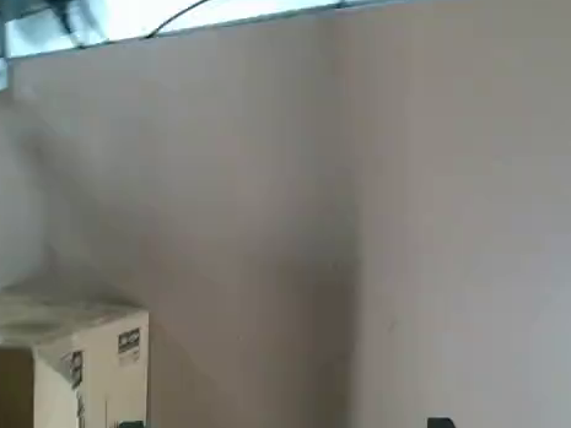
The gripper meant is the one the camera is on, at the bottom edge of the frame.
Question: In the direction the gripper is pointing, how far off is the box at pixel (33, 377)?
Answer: 0.278 m.

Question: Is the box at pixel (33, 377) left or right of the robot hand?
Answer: Left.

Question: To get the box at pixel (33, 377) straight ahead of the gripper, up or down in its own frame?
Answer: Down.

